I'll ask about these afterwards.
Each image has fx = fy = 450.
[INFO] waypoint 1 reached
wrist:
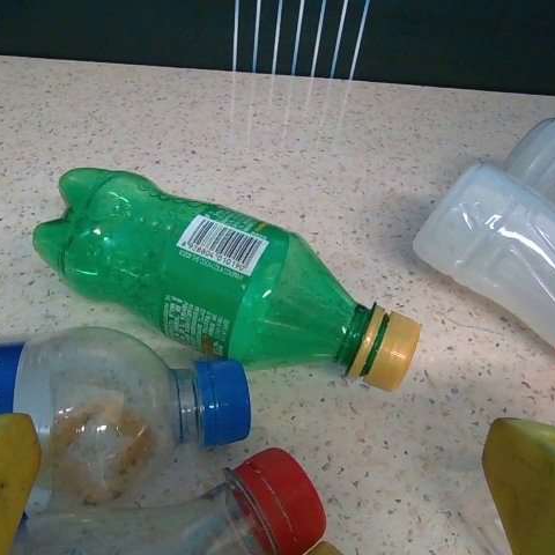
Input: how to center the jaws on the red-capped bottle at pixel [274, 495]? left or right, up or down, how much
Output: 4mm to the right; 40mm down.
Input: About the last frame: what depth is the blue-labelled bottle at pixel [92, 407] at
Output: 131mm.
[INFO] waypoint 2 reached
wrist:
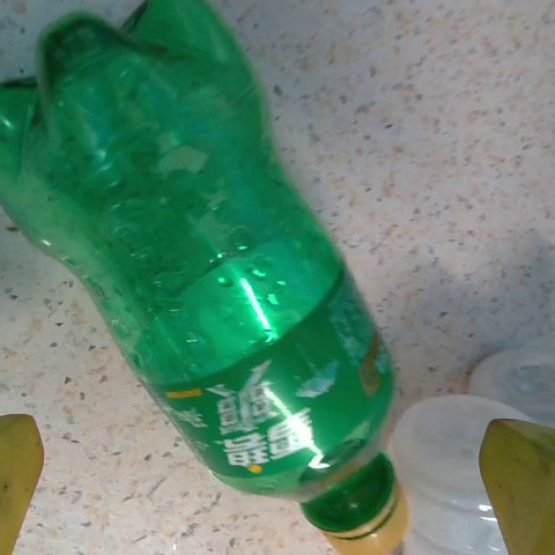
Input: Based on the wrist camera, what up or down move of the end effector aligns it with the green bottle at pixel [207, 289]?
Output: 31mm up.
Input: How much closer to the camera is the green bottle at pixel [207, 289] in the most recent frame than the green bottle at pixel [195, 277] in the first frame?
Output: 79mm.
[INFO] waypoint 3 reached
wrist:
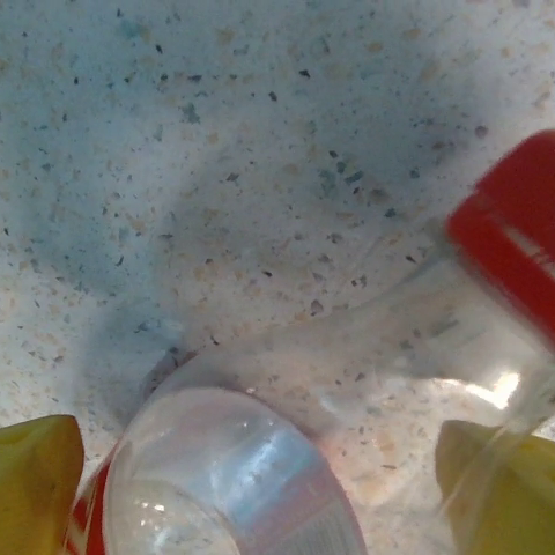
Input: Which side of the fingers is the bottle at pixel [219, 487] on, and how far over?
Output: 9mm to the left.
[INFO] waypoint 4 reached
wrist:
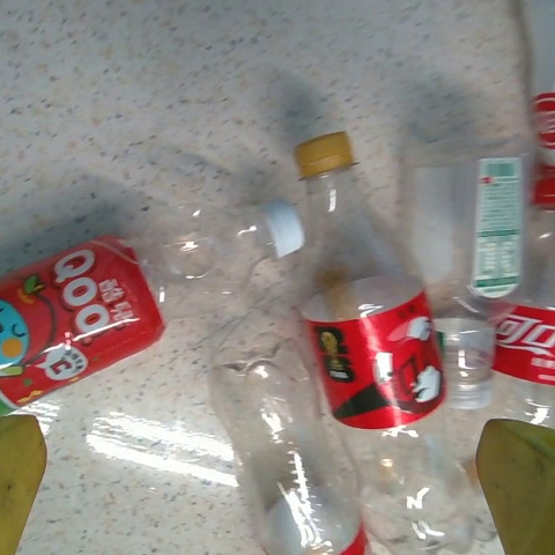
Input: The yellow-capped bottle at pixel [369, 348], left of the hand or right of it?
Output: Right.
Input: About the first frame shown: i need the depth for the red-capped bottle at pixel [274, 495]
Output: 127mm.
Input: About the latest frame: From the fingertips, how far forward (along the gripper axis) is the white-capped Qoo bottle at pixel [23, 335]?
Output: 87mm.
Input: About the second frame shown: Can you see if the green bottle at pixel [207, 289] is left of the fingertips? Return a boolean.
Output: True
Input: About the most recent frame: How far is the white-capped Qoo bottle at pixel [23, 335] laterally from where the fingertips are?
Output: 100mm to the left.
